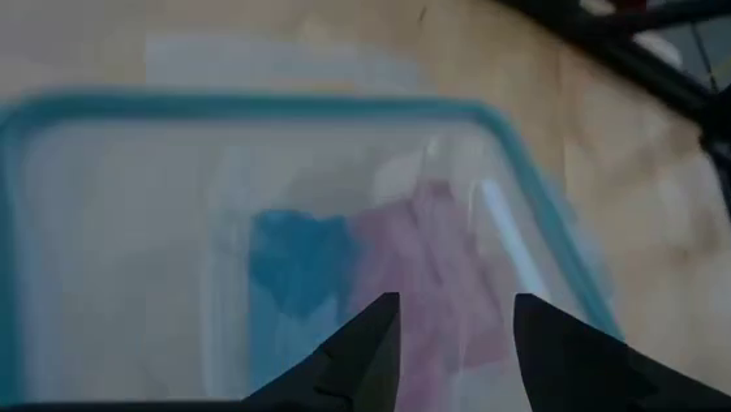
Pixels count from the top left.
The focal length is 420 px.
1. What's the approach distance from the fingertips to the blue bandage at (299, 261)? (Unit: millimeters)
123 mm
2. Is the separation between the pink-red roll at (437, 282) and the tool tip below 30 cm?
Yes
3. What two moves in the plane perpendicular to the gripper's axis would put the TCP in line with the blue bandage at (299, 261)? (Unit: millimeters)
Left 79 mm, down 38 mm
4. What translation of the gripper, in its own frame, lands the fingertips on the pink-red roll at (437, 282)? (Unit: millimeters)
Right 1 mm, down 65 mm, forward 151 mm
